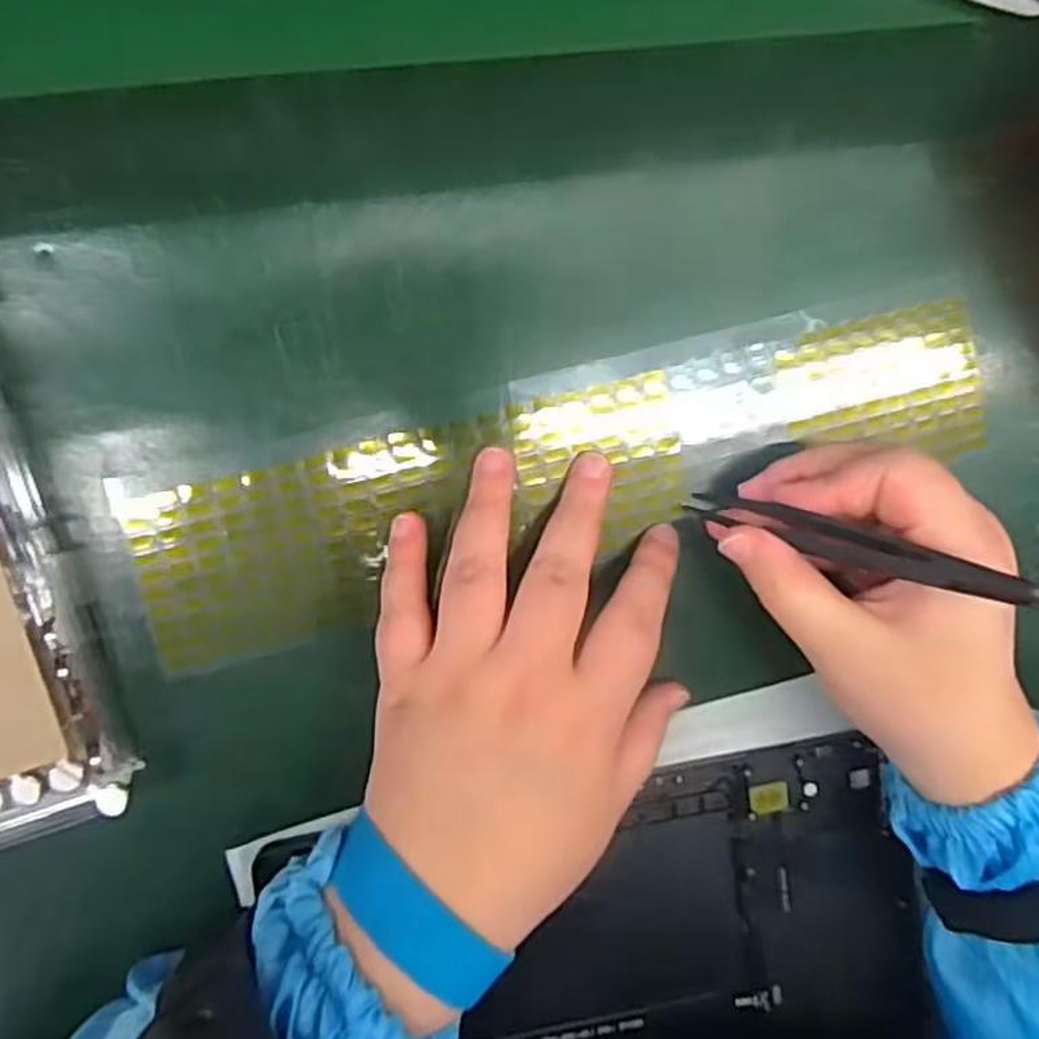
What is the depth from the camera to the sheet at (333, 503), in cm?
29.4
